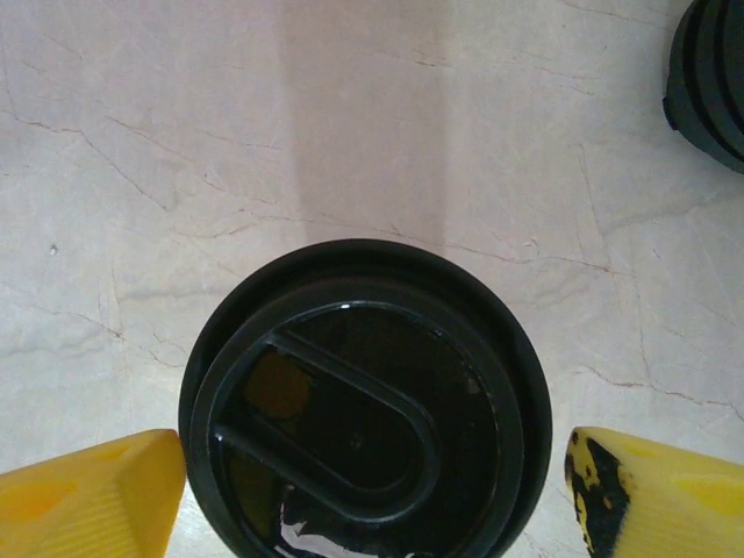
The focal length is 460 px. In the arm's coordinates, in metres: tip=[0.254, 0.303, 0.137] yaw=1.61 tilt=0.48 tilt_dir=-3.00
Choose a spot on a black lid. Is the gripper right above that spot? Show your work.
Black lid: pixel (365, 409)
Going straight down, the gripper lands at: (375, 442)
Offset right in the image ≈ -0.002 m
Offset up in the image ≈ 0.007 m
Image right, in the arm's axes = (cos(yaw), sin(yaw)) = (cos(1.61), sin(1.61)) = (-0.039, 0.999)
Image up, in the arm's axes = (-sin(yaw), cos(yaw)) = (-0.999, -0.039)
Move = offset right × image right + offset up × image up = -0.002 × (-0.039, 0.999) + 0.007 × (-0.999, -0.039) = (-0.007, -0.002) m
New position = tip + move = (0.254, 0.303) + (-0.007, -0.002) = (0.247, 0.301) m
Length of the move = √((-0.007)² + (-0.002)²) = 0.007 m
Lined up (within 0.02 m)? 0.007 < 0.02, so yes
